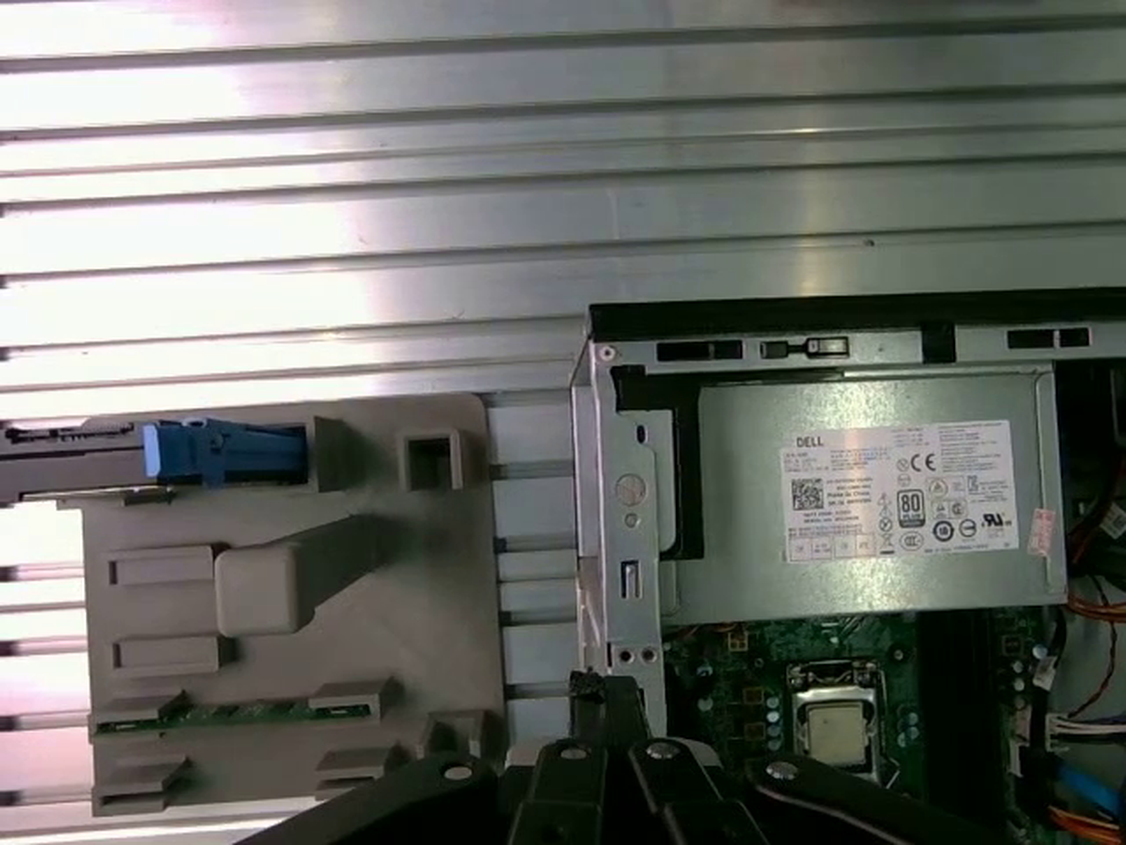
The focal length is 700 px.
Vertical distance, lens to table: 0.380 m.
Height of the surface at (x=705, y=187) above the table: 0.000 m.
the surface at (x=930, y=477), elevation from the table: 0.157 m.
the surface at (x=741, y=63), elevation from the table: 0.000 m.
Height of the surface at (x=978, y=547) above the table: 0.156 m.
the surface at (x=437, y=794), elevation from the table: 0.281 m.
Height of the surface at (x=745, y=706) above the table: 0.018 m.
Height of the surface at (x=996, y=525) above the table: 0.156 m.
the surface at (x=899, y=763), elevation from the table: 0.017 m.
